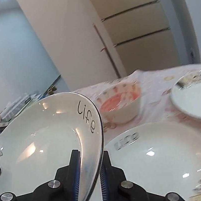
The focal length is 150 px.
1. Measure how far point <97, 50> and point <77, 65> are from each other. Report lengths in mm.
About 350 millimeters.
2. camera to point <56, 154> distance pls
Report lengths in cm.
About 16.1 centimeters.
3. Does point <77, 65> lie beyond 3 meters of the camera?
No.
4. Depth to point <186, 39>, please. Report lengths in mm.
About 1445 millimeters.
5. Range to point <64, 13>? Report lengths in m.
About 1.599 meters.
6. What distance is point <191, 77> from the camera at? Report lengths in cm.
About 36.0 centimeters.
